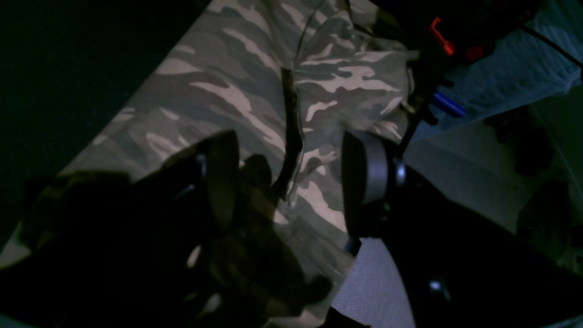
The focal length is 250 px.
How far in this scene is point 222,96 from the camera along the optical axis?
170mm

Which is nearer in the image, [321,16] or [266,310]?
[266,310]

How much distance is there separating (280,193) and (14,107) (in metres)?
0.166

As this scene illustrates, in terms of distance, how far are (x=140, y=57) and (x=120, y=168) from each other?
104mm

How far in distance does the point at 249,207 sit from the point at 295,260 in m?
0.047

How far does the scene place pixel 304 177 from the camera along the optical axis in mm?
186

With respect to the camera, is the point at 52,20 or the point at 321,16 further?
the point at 321,16

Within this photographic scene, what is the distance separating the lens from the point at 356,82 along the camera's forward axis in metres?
0.227

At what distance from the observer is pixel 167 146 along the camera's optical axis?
0.120 m

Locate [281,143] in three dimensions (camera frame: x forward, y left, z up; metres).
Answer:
(0.190, 0.011, 0.018)

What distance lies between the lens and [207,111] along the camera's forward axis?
0.163 m

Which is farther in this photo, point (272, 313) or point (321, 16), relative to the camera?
point (321, 16)

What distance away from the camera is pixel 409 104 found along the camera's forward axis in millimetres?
279

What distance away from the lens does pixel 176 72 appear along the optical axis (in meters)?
0.163

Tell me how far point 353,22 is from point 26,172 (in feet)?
0.958

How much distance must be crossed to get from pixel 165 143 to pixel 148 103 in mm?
52

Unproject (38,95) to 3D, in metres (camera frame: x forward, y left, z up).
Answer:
(0.145, 0.154, 0.042)

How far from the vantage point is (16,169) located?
0.448ft

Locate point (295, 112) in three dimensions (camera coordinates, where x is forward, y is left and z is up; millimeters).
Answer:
(193, 1, 42)

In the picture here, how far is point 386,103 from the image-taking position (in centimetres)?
24.8
